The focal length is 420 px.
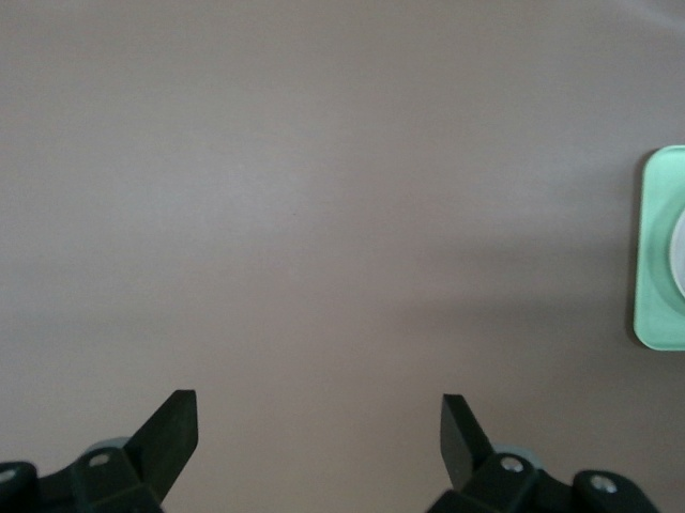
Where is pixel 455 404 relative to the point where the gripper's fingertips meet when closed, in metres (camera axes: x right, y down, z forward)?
(0.047, -0.014, -0.025)

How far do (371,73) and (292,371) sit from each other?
1.363 ft

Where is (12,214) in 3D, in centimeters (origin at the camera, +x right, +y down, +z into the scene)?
(-46.6, -6.6, 57.5)

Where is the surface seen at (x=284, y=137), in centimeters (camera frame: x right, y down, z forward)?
(-8.2, -16.5, 55.1)

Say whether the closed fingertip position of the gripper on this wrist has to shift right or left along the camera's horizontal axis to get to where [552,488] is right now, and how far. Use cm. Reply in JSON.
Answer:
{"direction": "right", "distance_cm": 6.3}

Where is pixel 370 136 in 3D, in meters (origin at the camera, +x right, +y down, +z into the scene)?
(0.033, -0.165, 0.546)

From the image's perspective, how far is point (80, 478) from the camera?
0.100m

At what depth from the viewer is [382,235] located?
1.827 feet

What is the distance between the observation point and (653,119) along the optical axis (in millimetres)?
529

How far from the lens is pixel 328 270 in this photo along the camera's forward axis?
56.4cm

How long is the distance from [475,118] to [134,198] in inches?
18.55

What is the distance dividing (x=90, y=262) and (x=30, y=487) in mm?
556

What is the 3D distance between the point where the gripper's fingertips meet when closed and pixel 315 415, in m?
0.447

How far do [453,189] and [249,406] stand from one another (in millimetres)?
411

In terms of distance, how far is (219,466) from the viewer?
0.595 metres

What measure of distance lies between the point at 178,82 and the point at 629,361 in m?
0.716

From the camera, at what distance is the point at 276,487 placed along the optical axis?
594mm

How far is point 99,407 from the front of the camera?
0.595 metres

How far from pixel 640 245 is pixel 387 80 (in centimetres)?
39.4

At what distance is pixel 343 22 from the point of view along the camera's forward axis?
1.753 ft

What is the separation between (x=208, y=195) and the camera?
1.842ft

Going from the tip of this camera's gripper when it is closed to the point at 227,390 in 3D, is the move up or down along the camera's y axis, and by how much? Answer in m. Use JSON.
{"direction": "down", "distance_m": 0.121}
